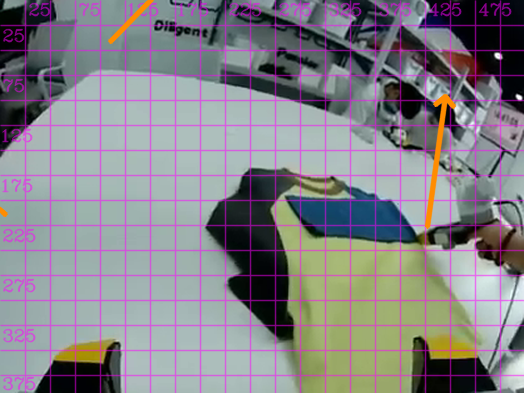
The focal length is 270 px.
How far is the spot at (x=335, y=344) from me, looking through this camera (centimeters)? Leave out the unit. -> 22.8
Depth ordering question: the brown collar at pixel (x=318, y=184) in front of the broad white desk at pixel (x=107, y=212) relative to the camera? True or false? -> False.
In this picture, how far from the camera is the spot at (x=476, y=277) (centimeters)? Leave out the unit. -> 44.8
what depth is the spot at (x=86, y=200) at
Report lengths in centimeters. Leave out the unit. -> 28.2
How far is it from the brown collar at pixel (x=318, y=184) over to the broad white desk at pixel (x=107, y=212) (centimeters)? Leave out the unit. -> 36.9
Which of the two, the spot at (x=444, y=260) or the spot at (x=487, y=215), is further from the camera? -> spot at (x=444, y=260)
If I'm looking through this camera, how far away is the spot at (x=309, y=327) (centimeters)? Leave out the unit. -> 23.8
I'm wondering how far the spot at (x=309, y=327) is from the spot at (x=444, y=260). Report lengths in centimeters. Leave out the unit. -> 39.9
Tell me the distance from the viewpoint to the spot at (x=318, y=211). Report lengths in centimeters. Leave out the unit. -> 41.7
